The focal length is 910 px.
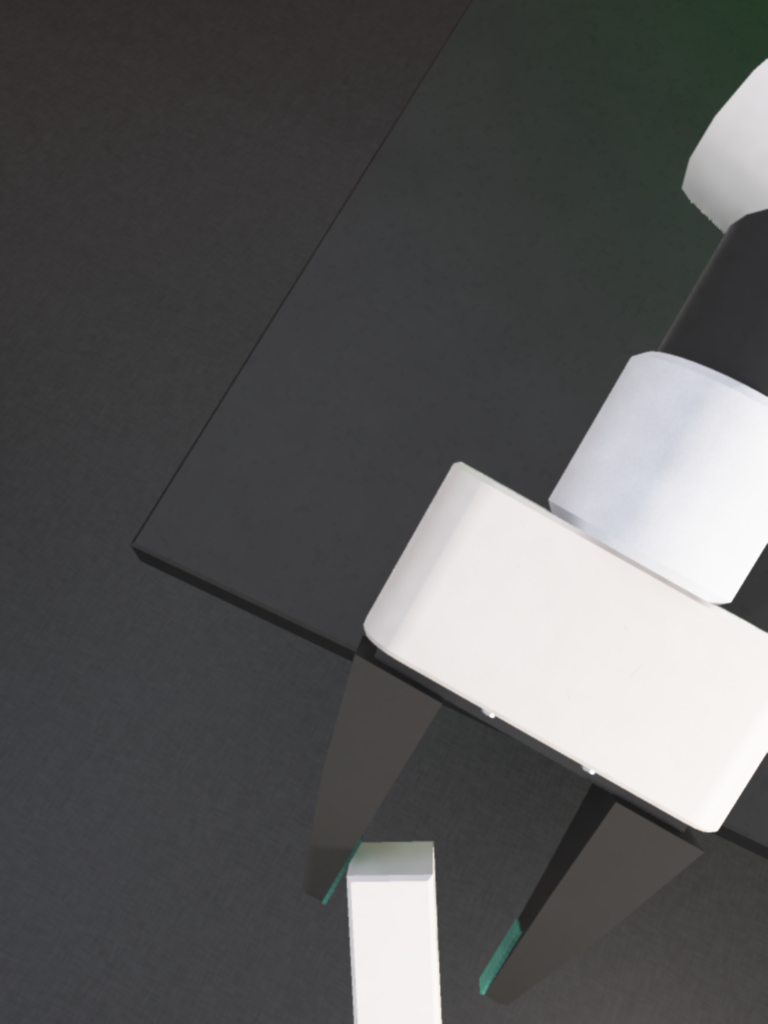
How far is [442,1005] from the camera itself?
1080 mm

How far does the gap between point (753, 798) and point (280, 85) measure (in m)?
1.540

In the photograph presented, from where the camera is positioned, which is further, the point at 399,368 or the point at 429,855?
the point at 399,368

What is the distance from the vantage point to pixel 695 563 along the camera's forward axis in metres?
0.251

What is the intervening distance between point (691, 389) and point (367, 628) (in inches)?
4.56

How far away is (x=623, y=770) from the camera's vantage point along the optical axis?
0.266m

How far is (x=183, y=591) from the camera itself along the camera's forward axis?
1.269m

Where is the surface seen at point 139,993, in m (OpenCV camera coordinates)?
(-0.289, 0.569, 1.077)

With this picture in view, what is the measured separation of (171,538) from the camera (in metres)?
0.493

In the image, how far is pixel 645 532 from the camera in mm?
251

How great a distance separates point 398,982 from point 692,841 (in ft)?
0.330

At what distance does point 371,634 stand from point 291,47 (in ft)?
5.471

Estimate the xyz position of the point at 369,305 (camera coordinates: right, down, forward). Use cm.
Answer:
(-0.9, -12.5, 55.4)

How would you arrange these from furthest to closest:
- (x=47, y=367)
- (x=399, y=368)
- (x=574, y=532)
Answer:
(x=47, y=367) > (x=399, y=368) > (x=574, y=532)

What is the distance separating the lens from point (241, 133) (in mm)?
1592

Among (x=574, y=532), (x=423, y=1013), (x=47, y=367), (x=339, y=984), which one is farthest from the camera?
(x=47, y=367)

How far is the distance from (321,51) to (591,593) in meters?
1.664

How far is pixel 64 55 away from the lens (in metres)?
1.652

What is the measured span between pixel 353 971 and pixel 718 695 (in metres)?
0.141

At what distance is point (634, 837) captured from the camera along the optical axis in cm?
27.5

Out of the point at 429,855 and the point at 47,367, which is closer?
the point at 429,855

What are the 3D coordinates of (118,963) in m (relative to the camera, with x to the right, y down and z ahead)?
(-0.317, 0.539, 1.089)

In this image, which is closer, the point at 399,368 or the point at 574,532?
the point at 574,532
